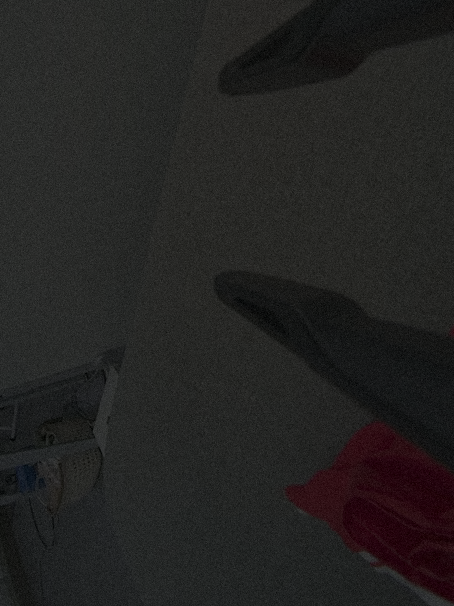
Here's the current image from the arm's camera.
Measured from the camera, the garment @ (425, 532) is 22.8 cm away.
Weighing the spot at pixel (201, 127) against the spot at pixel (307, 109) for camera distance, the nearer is the spot at pixel (307, 109).
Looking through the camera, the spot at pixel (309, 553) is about 36.2 cm away.
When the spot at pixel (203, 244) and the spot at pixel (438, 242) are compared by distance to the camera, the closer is the spot at pixel (438, 242).
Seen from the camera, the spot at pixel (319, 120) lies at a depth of 27.1 cm.
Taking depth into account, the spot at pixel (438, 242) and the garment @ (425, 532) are 13.3 cm apart.
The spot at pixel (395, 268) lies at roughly 25.7 cm from the camera.
